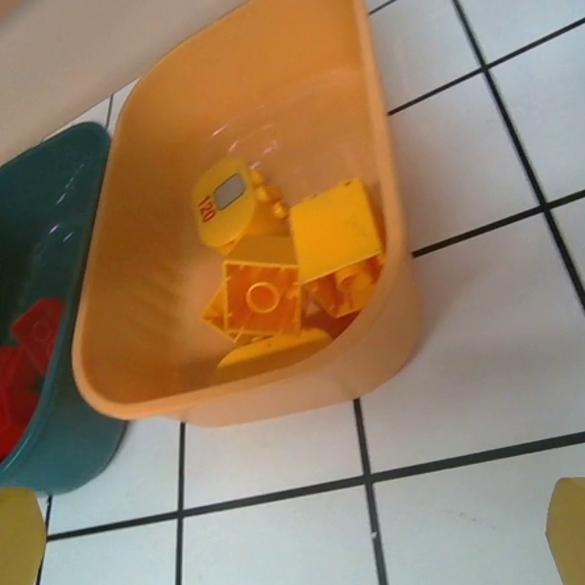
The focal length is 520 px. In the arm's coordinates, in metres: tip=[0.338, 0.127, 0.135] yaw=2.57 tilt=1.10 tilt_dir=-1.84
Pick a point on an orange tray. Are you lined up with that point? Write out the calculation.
Orange tray: pixel (273, 88)
Where the gripper would land if lowered straight down: (465, 575)
Offset right in the image ~ -0.060 m
Offset up in the image ~ 0.288 m
Image right, in the arm's axes = (cos(yaw), sin(yaw)) = (cos(2.57), sin(2.57)) = (-0.841, 0.541)
Image up, in the arm's axes = (-sin(yaw), cos(yaw)) = (-0.541, -0.841)
Move = offset right * image right + offset up * image up = -0.060 * (-0.841, 0.541) + 0.288 * (-0.541, -0.841) = (-0.105, -0.275) m
New position = tip + move = (0.338, 0.127) + (-0.105, -0.275) = (0.233, -0.148) m
Distance to move = sqrt((-0.105)**2 + (-0.275)**2) = 0.294 m
Lined up (within 0.02 m)? 0.294 >= 0.02, so no
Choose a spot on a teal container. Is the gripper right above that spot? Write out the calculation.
Teal container: pixel (27, 223)
Where the gripper would land if lowered straight down: (465, 575)
Offset right in the image ~ -0.284 m
Offset up in the image ~ 0.267 m
Image right, in the arm's axes = (cos(yaw), sin(yaw)) = (cos(2.57), sin(2.57)) = (-0.841, 0.541)
Image up, in the arm's axes = (-sin(yaw), cos(yaw)) = (-0.541, -0.841)
Move = offset right * image right + offset up * image up = -0.284 * (-0.841, 0.541) + 0.267 * (-0.541, -0.841) = (0.094, -0.378) m
New position = tip + move = (0.338, 0.127) + (0.094, -0.378) = (0.432, -0.251) m
Distance to move = sqrt(0.094**2 + (-0.378)**2) = 0.390 m
Lined up (within 0.02 m)? 0.390 >= 0.02, so no
